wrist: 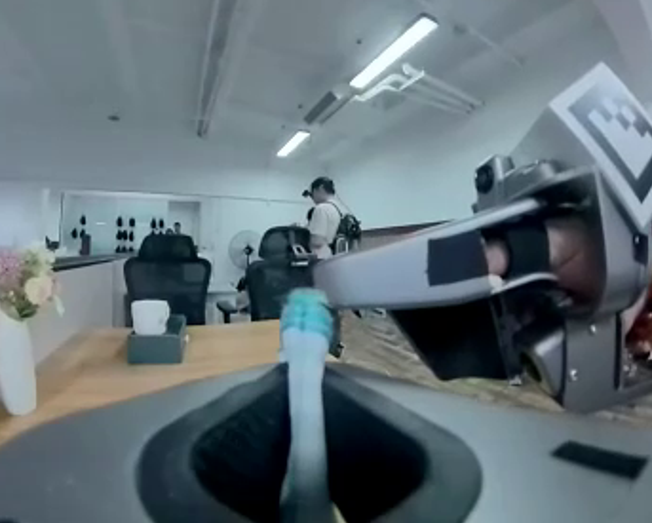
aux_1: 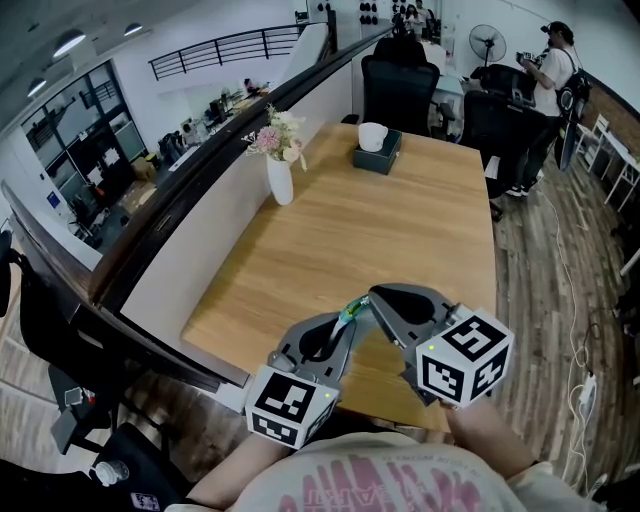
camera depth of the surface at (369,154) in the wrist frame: 4.74 m
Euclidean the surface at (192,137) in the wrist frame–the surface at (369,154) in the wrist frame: 3.33 m
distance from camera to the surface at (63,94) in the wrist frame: 2.96 m
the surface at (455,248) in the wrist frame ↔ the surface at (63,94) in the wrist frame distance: 5.68 m
